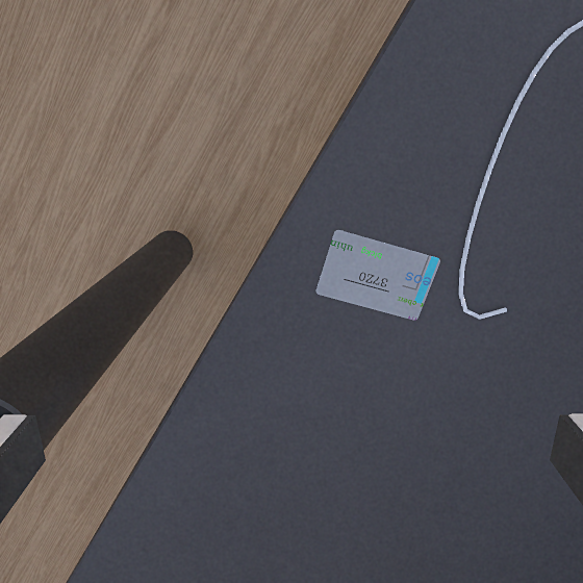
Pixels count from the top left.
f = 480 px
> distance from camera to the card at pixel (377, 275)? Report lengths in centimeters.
37.6
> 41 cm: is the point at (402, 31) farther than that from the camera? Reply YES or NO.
NO
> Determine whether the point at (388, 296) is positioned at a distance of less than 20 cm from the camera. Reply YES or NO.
NO
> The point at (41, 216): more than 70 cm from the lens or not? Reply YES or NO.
YES
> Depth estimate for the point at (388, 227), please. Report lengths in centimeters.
36.5
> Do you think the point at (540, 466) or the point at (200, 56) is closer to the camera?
point at (540, 466)
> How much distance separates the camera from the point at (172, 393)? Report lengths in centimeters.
114.8
